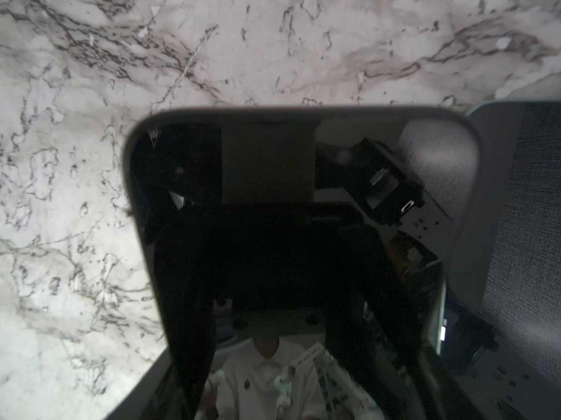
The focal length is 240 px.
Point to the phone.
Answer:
(268, 156)

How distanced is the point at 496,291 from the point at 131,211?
0.153m

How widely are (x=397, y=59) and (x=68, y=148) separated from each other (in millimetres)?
148

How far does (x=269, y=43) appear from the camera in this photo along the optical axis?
94 mm

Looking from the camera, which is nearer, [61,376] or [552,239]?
[552,239]

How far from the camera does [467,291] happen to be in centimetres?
9.2

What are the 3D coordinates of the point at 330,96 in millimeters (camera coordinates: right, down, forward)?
(20, -43, 94)

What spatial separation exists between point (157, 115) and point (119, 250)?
0.062m

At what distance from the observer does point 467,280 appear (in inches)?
3.81

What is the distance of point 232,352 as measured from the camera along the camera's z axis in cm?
8.0

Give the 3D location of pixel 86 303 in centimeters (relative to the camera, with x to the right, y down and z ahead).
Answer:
(-9.5, 4.3, 11.5)

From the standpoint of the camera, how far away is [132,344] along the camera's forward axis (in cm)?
11.5

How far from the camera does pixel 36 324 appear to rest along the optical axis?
0.119 m

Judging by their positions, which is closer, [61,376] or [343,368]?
[343,368]

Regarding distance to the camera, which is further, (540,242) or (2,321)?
(2,321)

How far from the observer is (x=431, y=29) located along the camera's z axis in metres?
0.089

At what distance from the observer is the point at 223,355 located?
0.280ft
